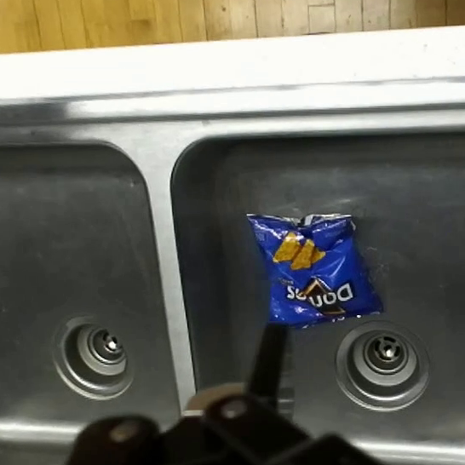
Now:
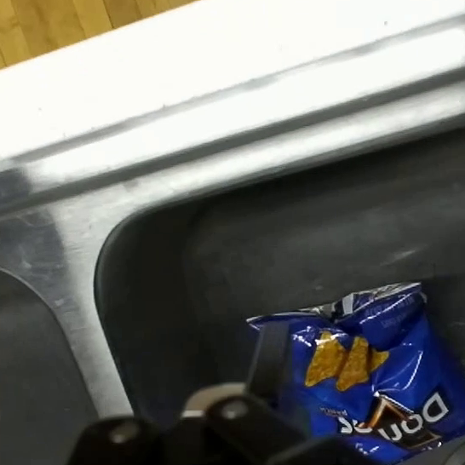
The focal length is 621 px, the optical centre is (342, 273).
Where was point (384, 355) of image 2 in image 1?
[322, 254]
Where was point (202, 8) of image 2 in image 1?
[265, 43]
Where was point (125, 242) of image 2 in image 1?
[193, 153]
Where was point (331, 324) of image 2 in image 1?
[296, 229]
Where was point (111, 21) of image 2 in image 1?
out of view
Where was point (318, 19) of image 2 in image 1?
[323, 64]
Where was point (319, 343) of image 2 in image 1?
[286, 238]
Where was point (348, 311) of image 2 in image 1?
[307, 223]
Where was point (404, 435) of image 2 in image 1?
[324, 304]
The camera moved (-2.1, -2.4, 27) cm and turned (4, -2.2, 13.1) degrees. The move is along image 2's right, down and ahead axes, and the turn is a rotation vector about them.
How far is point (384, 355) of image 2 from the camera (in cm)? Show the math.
In image 1: (322, 254)
Lens distortion: small
Corrected for the turn = (322, 254) rotated by (-4, 2.2, -13.1) degrees = (347, 299)
Disparity in y = 299 − 355 = -56 px
Pixels from centre = 299 − 273 = 26 px
Depth = (focal length × move down − pixels from centre × move ahead) / disparity = (621 × (-2.4) − 26 × 27) / (-56) = (-1490.4 − 702) / (-56) = -2192.4 / (-56) = 39.1 cm
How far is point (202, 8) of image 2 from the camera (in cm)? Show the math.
In image 1: (265, 43)
Lens distortion: small
Corrected for the turn = (265, 43) rotated by (-4, 2.2, -13.1) degrees = (246, 112)
Disparity in y = 112 − 8 = 104 px
Pixels from centre = 112 − 273 = -161 px
Depth = (focal length × move down − pixels from centre × move ahead) / disparity = (621 × (-2.4) − (-161) × 27) / 104 = (-1490.4 − (-4347)) / 104 = 2856.6 / 104 = 27.5 cm
